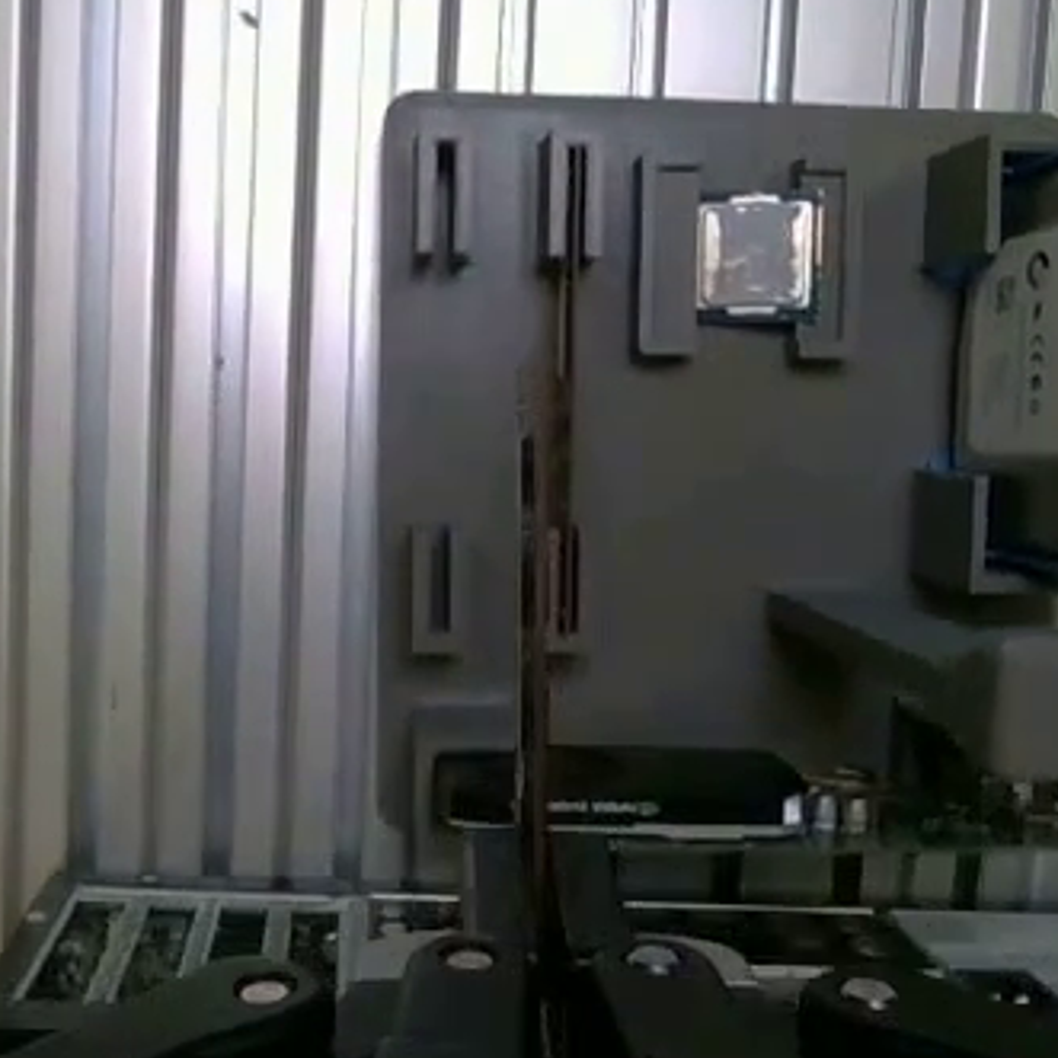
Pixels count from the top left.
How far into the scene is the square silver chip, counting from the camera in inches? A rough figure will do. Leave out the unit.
14

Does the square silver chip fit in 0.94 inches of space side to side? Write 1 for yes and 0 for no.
0

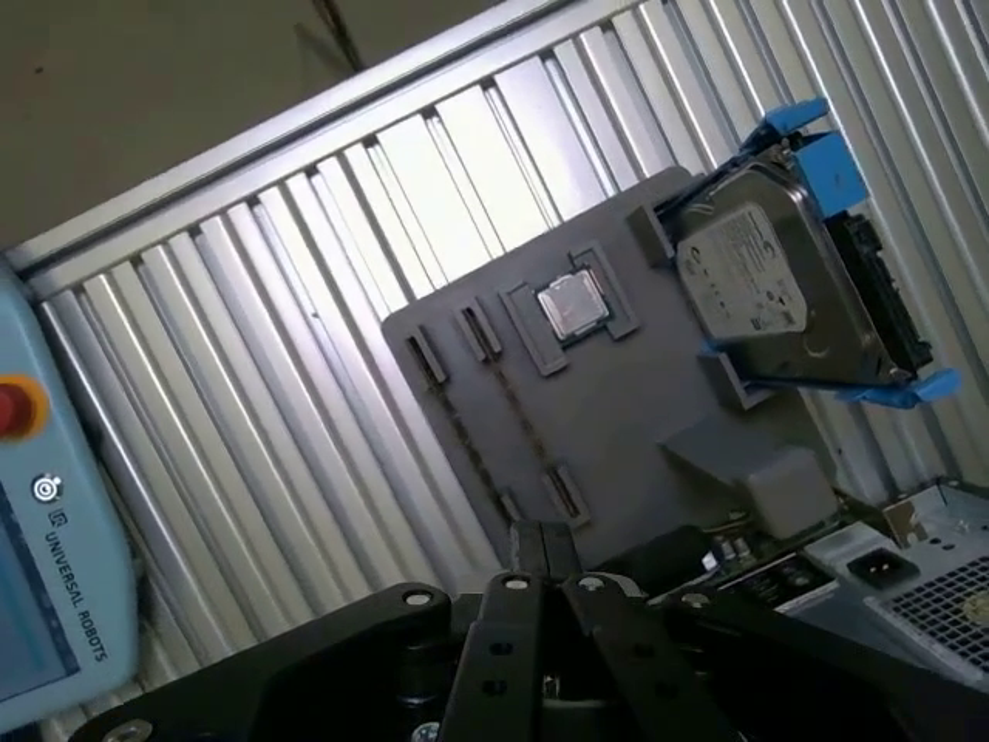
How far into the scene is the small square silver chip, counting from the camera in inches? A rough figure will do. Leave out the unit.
14

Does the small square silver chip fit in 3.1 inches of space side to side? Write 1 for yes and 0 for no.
1

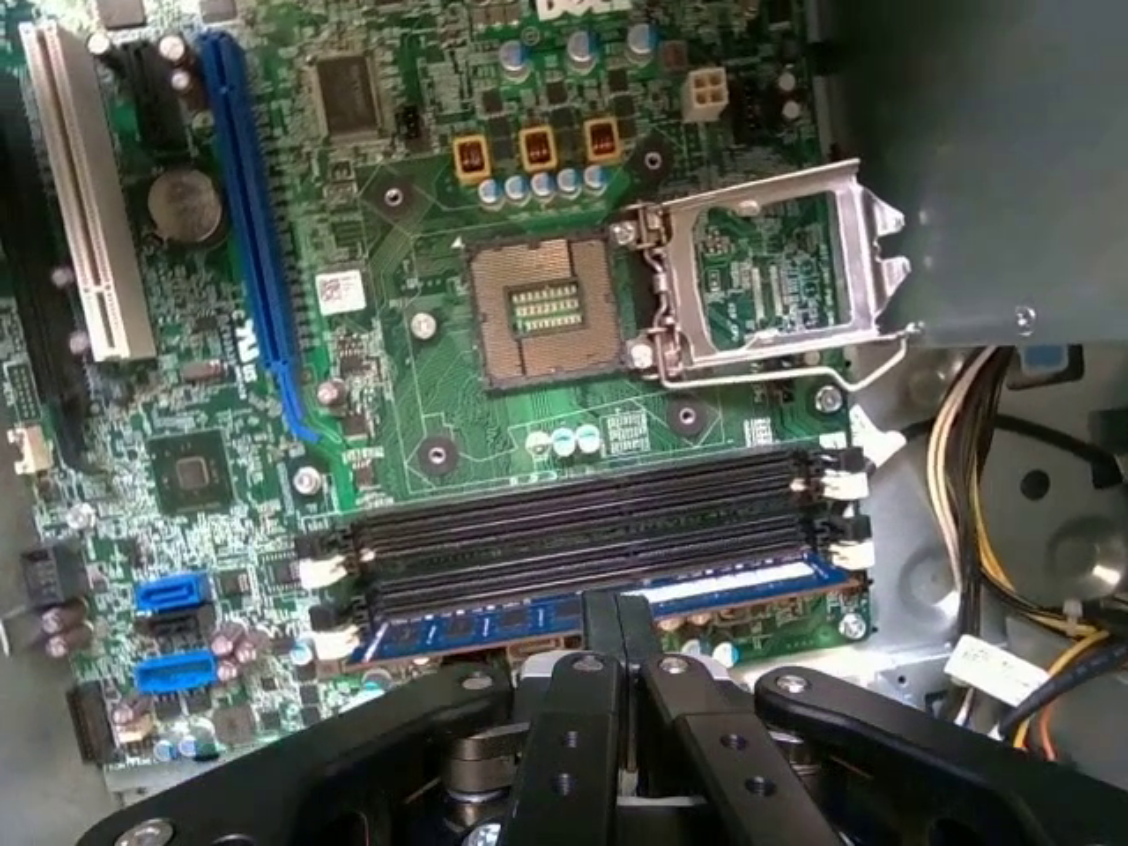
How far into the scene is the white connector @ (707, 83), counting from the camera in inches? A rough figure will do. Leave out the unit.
7

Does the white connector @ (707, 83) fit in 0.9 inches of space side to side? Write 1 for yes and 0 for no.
1

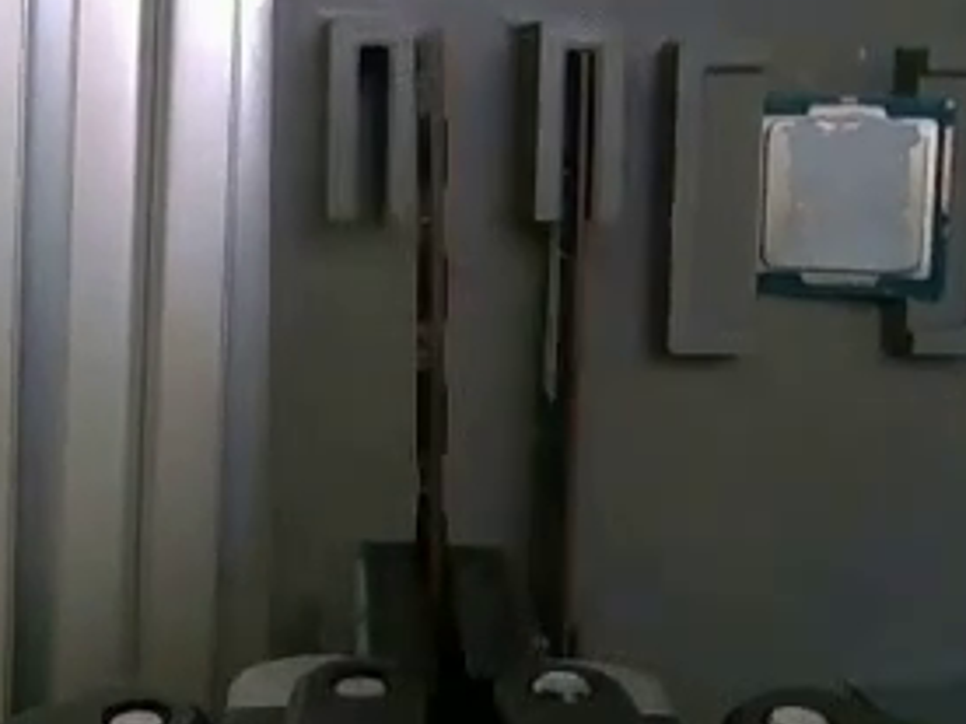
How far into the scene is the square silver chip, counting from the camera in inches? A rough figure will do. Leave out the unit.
10

